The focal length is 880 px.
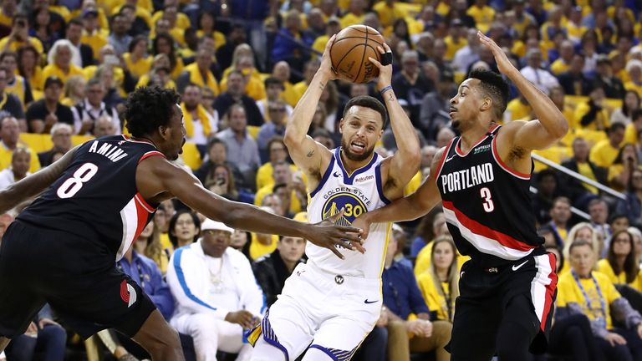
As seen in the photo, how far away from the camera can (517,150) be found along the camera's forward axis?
543 centimetres

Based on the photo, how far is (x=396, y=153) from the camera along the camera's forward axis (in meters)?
5.83

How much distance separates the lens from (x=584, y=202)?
13188 mm

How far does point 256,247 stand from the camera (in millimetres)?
10133

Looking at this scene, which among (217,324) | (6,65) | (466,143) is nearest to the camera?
(466,143)

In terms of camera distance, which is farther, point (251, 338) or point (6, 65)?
point (6, 65)

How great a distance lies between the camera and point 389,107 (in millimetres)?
5797

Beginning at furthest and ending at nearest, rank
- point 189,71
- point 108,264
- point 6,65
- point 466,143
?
point 189,71 > point 6,65 > point 466,143 > point 108,264

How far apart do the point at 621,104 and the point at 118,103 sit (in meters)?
9.64

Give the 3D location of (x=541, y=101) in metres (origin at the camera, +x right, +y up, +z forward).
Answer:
(1.31, 0.47, 5.21)

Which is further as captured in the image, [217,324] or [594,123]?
[594,123]

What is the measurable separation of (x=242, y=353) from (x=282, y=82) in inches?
257

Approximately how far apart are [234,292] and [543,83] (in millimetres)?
9727

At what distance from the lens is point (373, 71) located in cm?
594

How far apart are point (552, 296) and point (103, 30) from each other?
10402 mm

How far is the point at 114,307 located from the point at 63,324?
3.45 meters

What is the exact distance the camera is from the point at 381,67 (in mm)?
5906

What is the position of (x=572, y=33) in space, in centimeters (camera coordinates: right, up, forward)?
(567, 331, 1978)

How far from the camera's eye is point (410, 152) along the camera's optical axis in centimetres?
569

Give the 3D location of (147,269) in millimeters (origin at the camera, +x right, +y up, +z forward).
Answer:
(-1663, -853, 8398)

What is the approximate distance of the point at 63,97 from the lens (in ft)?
39.0

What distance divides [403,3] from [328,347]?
15.5 metres

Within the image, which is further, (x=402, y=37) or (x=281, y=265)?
(x=402, y=37)
